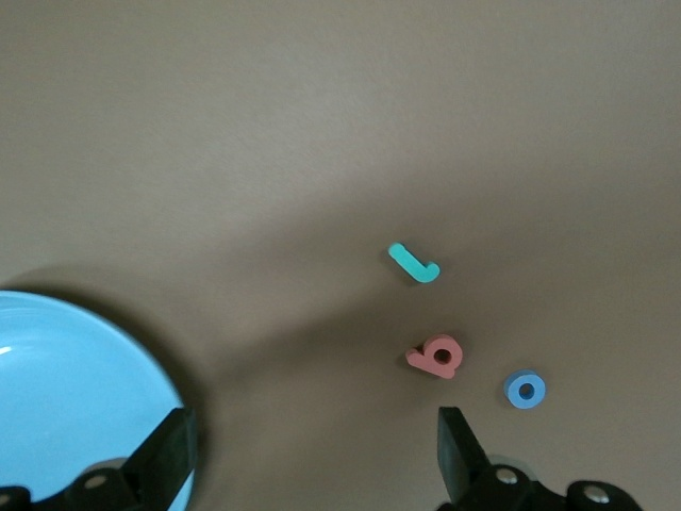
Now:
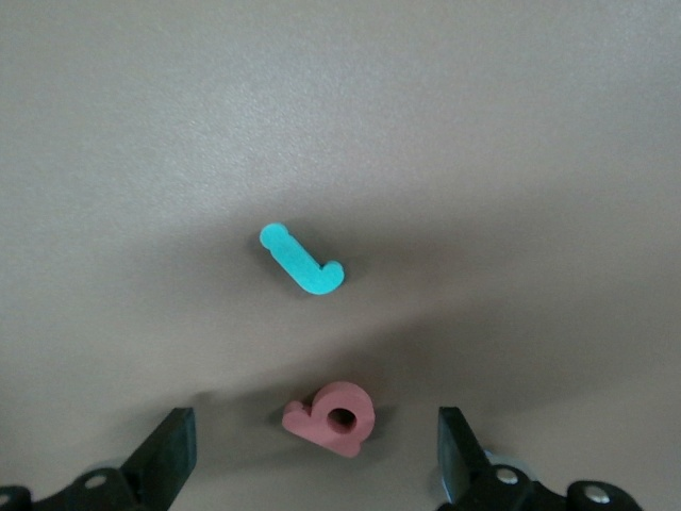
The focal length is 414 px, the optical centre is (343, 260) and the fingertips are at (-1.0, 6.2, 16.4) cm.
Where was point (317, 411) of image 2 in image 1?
[427, 352]
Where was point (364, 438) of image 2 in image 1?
[456, 366]
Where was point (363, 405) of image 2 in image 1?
[455, 347]
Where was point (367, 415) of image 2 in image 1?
[458, 352]
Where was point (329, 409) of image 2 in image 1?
[434, 350]
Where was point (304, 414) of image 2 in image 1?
[420, 354]
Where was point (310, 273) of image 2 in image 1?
[420, 270]
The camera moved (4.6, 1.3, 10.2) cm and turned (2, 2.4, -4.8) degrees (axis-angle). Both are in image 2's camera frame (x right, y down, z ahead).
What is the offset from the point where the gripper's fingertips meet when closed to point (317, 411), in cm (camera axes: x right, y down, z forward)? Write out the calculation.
Match in image 1: (427, 352)
Lens distortion: small
With the camera's turn undone = (427, 352) rotated by (-2, -2.4, 4.8) degrees = (401, 373)
Disparity in x = 401 - 317 = 84 px
Pixels from centre = 401 - 343 = 58 px
Depth = (focal length · move right - pixels from centre · move ahead) / disparity = (414 · 4.6 - 58 · 10.2) / 84 = (1904.4 - 591.6) / 84 = 1312.8 / 84 = 15.6 cm
Right of the camera = (x - centre x) · depth / focal length = (317 - 343) · 15.6 / 414 = -1.0 cm
Down from the camera = (y - centre y) · depth / focal length = (411 - 260) · 15.6 / 414 = 5.7 cm
From the fingertips = (right, down, depth) - fingertips = (-1.0, 5.7, 15.6) - (-1.0, 6.2, 16.4) = (0.0, -0.5, -0.8) cm
Would closing now pinch that exact spot? yes
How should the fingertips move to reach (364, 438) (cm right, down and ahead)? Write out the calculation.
Match in image 1: (456, 366)
Lens distortion: small
With the camera's turn undone = (456, 366) rotated by (-2, -2.4, 4.8) degrees = (429, 389)
Disparity in x = 429 - 364 = 65 px
Pixels from centre = 429 - 343 = 86 px
Depth = (focal length · move right - pixels from centre · move ahead) / disparity = (414 · 4.6 - 86 · 10.2) / 65 = (1904.4 - 877.2) / 65 = 1027.2 / 65 = 15.8 cm
Right of the camera = (x - centre x) · depth / focal length = (364 - 343) · 15.8 / 414 = 0.8 cm
Down from the camera = (y - centre y) · depth / focal length = (438 - 260) · 15.8 / 414 = 6.8 cm
From the fingertips = (right, down, depth) - fingertips = (0.8, 6.8, 15.8) - (-1.0, 6.2, 16.4) = (1.8, 0.6, -0.6) cm
Would closing now pinch that exact spot? yes
